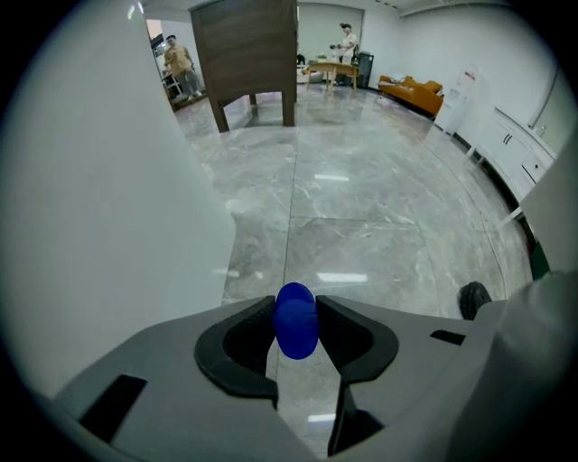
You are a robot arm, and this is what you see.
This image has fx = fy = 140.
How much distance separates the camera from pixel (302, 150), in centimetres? 53.4 centimetres
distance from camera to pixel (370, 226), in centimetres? 34.6 centimetres
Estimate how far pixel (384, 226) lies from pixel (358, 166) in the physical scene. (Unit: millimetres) 273 millimetres
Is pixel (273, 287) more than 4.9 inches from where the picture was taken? yes
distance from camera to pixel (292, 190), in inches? 16.3 inches
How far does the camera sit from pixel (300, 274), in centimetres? 29.3 centimetres
